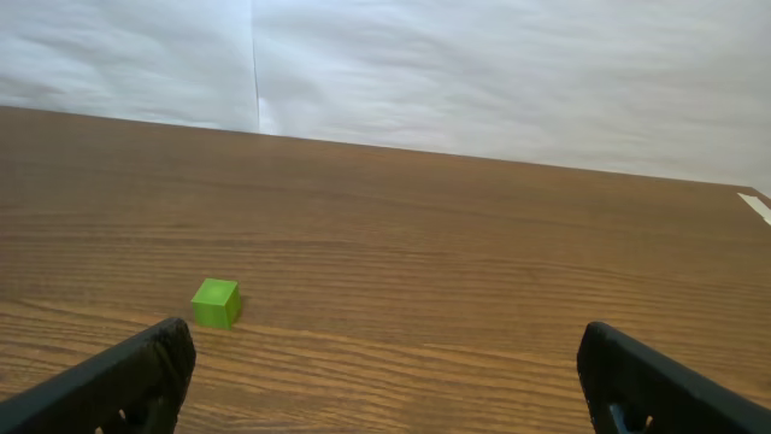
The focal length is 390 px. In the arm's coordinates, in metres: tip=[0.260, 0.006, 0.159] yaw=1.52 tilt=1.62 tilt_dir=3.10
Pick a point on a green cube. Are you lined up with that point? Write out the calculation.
Green cube: pixel (217, 301)
Spot straight below the gripper: below the picture
Offset right in the picture ~ -0.125 m
Offset up in the picture ~ 0.141 m
Picture right, in the arm's axes = (cos(yaw), sin(yaw)) = (cos(1.52), sin(1.52)) = (0.051, 0.999)
Picture up, in the arm's axes = (-sin(yaw), cos(yaw)) = (-0.999, 0.051)
Move = offset right * picture right + offset up * picture up = -0.125 * (0.051, 0.999) + 0.141 * (-0.999, 0.051) = (-0.147, -0.118) m
New position = tip + move = (0.260, 0.006) + (-0.147, -0.118) = (0.113, -0.112) m
Distance to move = sqrt((-0.147)**2 + (-0.118)**2) = 0.189 m
Lined up (within 0.02 m)? 0.189 >= 0.02, so no
